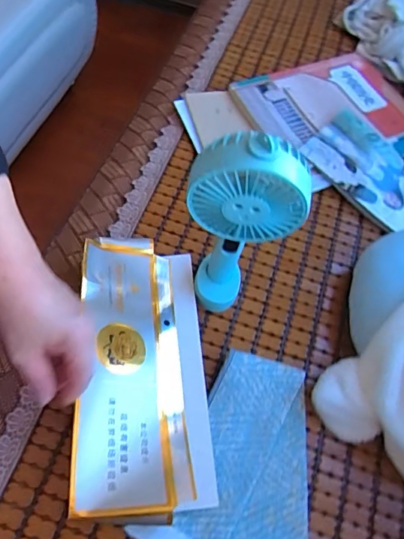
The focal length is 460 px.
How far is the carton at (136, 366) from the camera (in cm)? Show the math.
Edge pixels: (140, 238), (138, 524)
Physical size: about 30.0 cm
Apparent size = sqrt((140 - 138)^2 + (524 - 238)^2) = 286 px
Depth = focal length * physical size / apparent size = 460 * 30.0 / 286 = 48.3 cm
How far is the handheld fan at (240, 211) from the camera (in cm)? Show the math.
Edge pixels: (228, 134), (228, 308)
Physical size: about 17.2 cm
Apparent size = 308 - 134 = 174 px
Depth = focal length * physical size / apparent size = 460 * 17.2 / 174 = 45.5 cm
